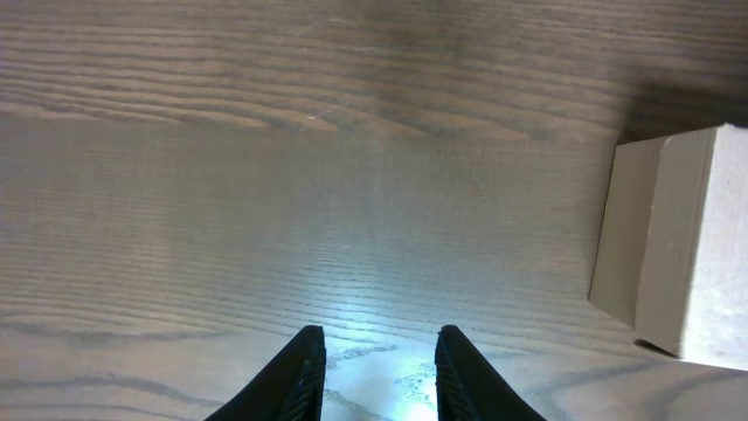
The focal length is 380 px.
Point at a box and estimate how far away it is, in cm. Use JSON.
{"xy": [671, 264], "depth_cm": 23.0}
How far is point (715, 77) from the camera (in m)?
0.308
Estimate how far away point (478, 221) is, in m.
0.321
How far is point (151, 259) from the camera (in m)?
0.335
